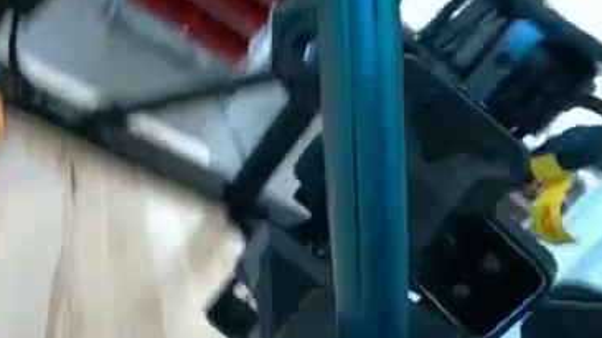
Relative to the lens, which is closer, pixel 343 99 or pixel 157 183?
pixel 343 99

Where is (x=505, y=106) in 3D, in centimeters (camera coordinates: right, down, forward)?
(7.2, -2.2, 19.0)

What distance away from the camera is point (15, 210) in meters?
0.46

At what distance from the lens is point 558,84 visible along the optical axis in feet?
0.61

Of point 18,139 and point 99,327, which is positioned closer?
point 99,327

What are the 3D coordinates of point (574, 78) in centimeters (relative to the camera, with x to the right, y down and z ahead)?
(9.3, -3.1, 18.5)

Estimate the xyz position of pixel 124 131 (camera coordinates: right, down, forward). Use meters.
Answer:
(-0.229, -0.048, 0.700)

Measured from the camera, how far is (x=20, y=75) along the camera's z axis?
24.31 inches

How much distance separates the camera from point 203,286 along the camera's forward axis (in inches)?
21.80

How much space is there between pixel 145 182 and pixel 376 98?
25.17 inches

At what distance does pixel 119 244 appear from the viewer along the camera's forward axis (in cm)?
51.7

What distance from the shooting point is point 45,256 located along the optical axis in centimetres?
43.4

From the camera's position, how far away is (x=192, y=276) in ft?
1.82

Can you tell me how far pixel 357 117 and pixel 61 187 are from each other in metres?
0.53

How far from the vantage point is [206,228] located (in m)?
0.68

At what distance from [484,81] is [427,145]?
0.03 m

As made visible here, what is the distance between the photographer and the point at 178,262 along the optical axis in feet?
1.84

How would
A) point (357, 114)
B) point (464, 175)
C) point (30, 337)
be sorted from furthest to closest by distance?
point (30, 337)
point (464, 175)
point (357, 114)

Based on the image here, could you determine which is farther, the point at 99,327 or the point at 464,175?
the point at 99,327

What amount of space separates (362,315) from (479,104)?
5.01 inches

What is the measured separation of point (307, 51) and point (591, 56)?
156 mm

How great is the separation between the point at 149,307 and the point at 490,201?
1.201 ft

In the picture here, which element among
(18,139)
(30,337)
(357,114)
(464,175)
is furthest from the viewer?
(18,139)
